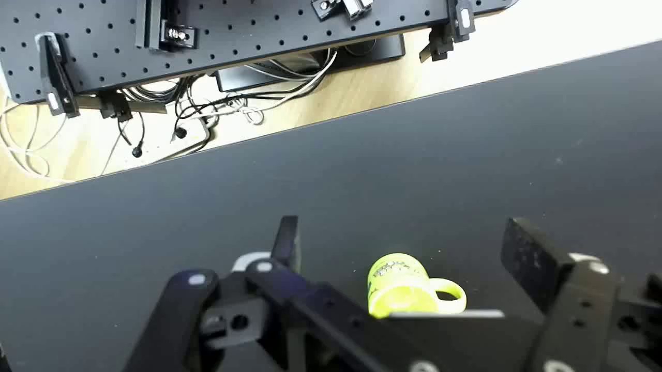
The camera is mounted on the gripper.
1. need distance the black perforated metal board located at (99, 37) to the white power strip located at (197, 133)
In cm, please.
Estimated: 81.2 cm.
